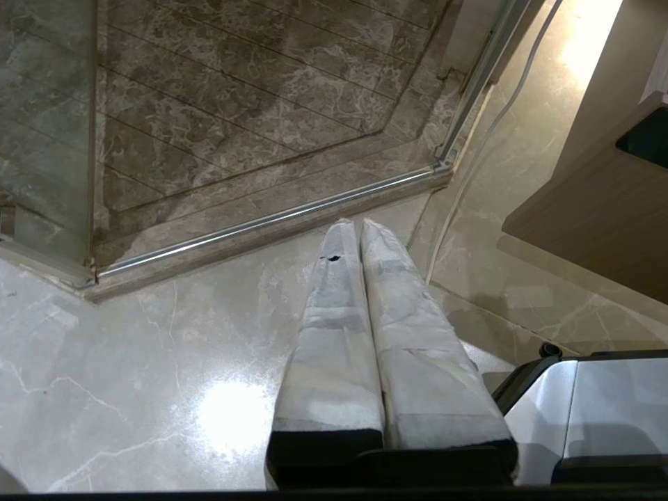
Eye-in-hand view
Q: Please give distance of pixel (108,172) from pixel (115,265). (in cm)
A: Best guess: 17.2 centimeters.
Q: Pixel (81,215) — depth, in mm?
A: I'd say 646 millimeters.
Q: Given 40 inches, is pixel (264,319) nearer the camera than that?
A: Yes
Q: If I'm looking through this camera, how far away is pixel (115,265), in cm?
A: Approximately 65.3 centimeters.
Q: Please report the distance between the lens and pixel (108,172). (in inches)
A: Approximately 28.7 inches.
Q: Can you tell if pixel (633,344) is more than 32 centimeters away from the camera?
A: Yes
